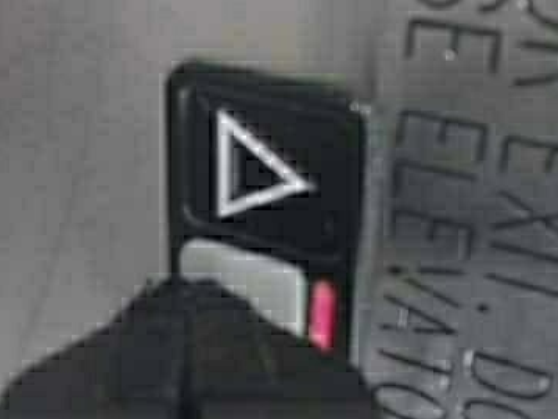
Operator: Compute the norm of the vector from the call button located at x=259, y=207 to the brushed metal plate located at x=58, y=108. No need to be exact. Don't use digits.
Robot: four centimetres
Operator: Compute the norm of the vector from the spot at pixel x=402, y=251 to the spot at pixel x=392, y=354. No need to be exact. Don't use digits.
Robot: two centimetres
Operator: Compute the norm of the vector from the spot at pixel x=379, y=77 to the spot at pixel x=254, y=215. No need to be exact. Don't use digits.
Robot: four centimetres
